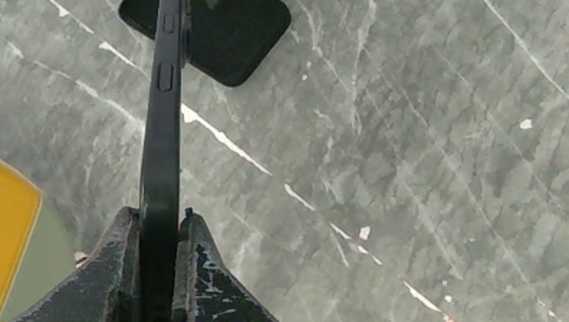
Which is nearer to us in this shot, point <58, 38> or point <342, 61>?
Answer:
point <342, 61>
Depth estimate for point <336, 135>, please.
Answer:
approximately 0.420 metres
Compare the depth of point <279, 260> and point <22, 235>; which is closer to the camera?
Answer:
point <22, 235>
Find the distance between point <390, 58> and the camera.
Answer:
approximately 0.428 metres
How far off is point <58, 38> from point <279, 260>?
Answer:
approximately 0.307 metres
